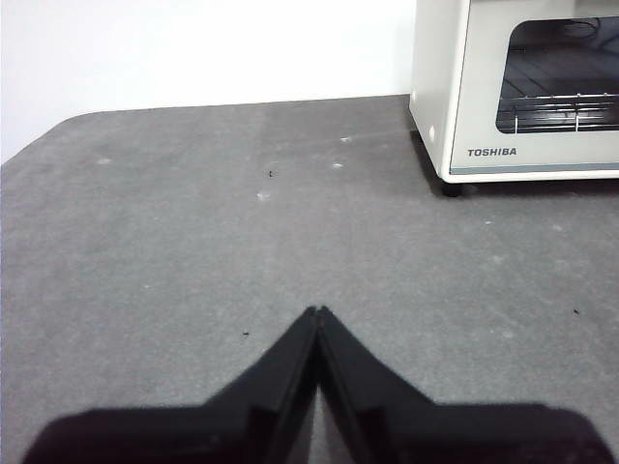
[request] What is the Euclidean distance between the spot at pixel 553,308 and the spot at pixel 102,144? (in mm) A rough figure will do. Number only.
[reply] 561
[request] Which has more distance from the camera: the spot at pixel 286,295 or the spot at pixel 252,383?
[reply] spot at pixel 286,295
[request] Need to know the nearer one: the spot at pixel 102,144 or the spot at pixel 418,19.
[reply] spot at pixel 418,19
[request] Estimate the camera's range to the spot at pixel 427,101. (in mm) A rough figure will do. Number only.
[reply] 444
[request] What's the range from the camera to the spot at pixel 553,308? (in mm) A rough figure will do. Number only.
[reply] 294
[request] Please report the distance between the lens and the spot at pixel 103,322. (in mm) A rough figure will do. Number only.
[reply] 306
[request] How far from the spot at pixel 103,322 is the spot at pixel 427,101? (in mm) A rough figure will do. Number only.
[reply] 352
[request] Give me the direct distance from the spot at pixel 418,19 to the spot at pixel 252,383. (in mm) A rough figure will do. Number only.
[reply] 499
